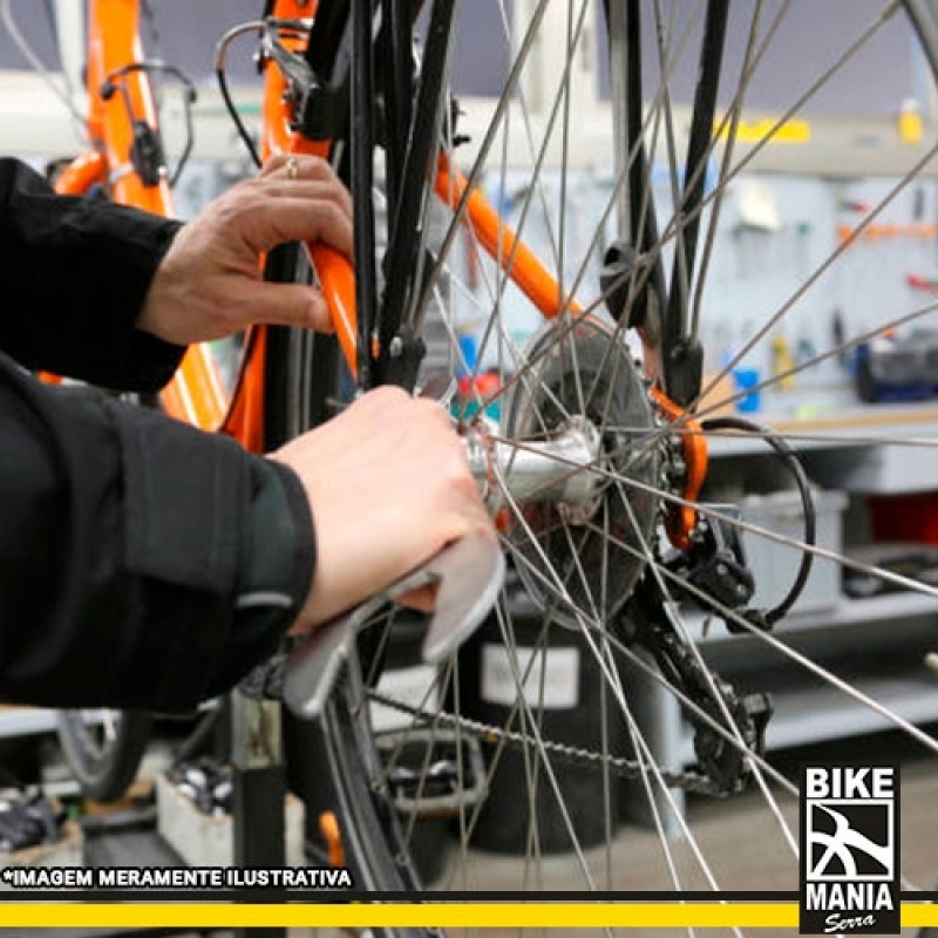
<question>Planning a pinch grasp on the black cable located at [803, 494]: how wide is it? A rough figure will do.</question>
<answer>4 millimetres.</answer>
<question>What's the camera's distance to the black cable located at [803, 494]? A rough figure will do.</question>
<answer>891 millimetres.</answer>
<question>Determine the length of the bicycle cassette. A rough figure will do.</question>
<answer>142 millimetres.</answer>
